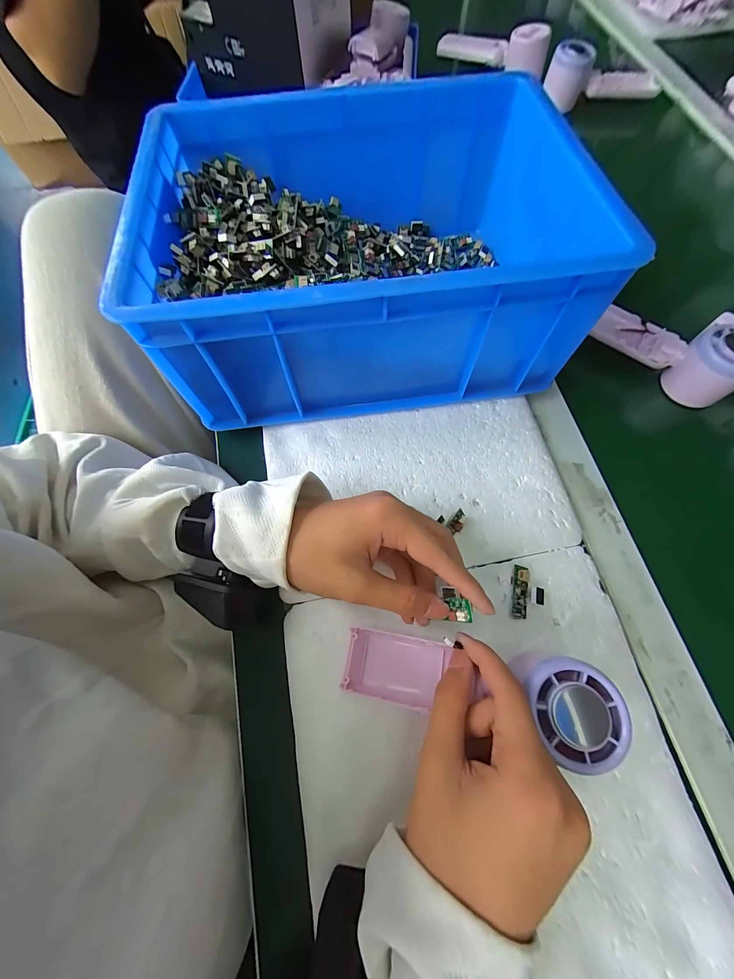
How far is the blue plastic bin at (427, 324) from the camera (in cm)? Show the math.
Edges: (113, 241), (655, 255)
Real size: about 48.1 cm
Apparent size = sqrt((655 - 113)^2 + (255 - 241)^2) = 542 px
Focal length: about 340 px
Distance from the camera = focal length * real size / apparent size = 340 * 48.1 / 542 = 30.2 cm
